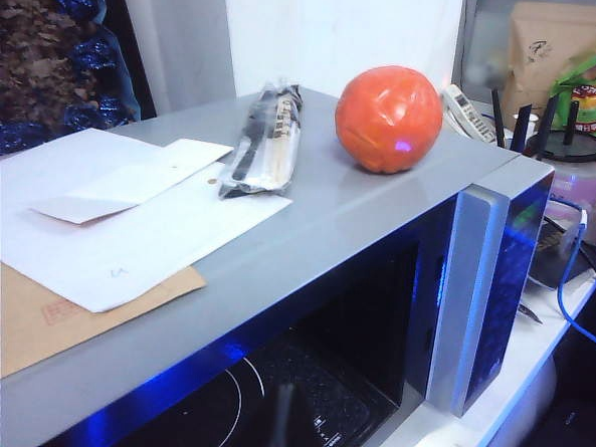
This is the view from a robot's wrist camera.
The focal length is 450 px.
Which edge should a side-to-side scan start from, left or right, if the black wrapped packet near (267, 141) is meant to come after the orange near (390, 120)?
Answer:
Right.
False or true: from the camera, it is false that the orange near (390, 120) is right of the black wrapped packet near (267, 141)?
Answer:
False.
